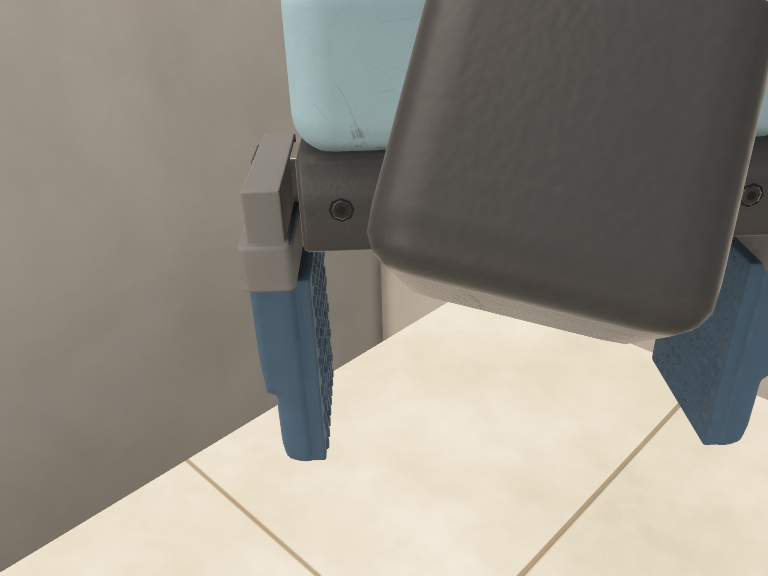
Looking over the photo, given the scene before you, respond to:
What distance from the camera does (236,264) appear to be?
1444 mm

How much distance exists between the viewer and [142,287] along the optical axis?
130.2cm

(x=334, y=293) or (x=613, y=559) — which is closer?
(x=613, y=559)

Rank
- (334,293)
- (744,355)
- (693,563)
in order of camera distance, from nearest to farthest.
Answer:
1. (744,355)
2. (693,563)
3. (334,293)

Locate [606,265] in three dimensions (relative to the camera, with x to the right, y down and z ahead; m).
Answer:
(0.014, -0.001, 0.045)

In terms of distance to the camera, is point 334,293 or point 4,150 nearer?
point 4,150

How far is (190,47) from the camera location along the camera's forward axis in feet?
3.970

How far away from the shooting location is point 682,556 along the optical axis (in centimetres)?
55.5

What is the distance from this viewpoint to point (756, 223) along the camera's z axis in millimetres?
140

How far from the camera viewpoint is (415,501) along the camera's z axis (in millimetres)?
610

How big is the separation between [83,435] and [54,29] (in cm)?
71.2

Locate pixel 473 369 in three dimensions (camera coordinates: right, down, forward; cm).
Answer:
(9.7, 8.8, 77.1)

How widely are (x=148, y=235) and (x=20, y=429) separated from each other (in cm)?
39.7

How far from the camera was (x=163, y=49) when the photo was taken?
1.176m

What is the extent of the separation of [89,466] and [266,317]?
135.1 centimetres

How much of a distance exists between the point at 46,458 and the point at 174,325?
325mm

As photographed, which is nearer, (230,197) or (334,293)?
(230,197)

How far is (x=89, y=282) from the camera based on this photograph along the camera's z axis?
1222 mm

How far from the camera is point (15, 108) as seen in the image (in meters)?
1.042

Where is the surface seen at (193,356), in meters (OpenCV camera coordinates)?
(-0.387, 0.139, 1.444)

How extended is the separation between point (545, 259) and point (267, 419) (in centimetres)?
68.7

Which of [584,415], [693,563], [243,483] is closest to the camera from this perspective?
[693,563]

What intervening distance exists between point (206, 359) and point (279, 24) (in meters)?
0.679
